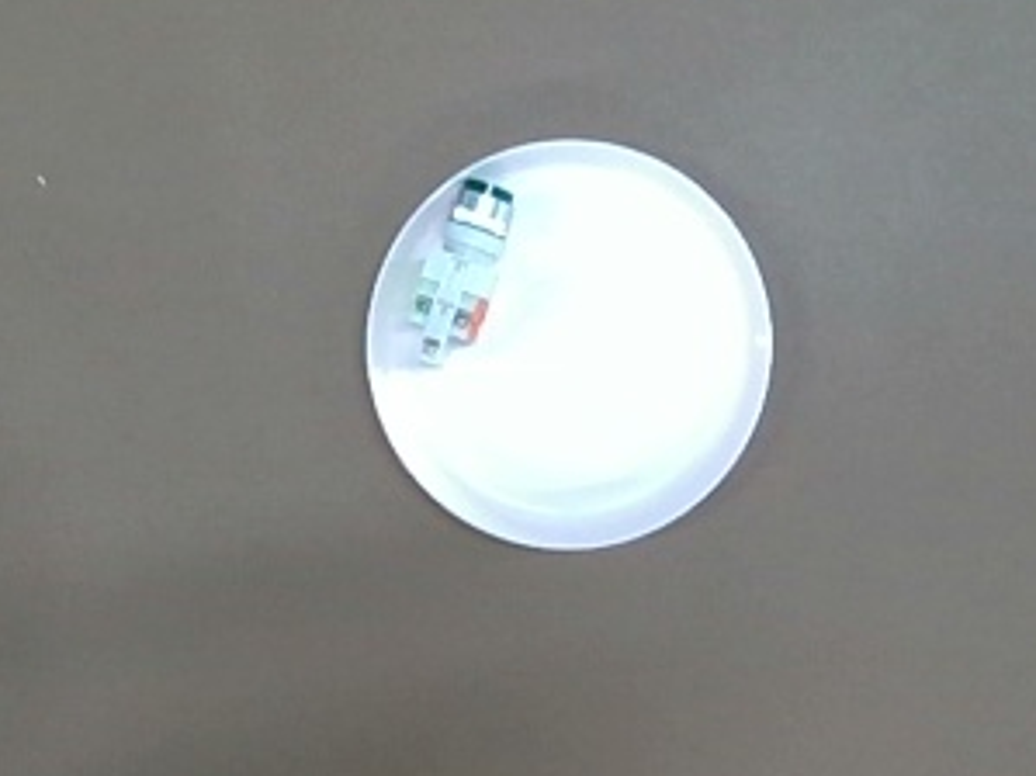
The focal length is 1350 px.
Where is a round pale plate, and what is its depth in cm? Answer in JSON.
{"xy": [601, 410], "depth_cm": 62.6}
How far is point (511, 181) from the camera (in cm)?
60.2
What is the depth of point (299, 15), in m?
0.604
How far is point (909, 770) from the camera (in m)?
0.651
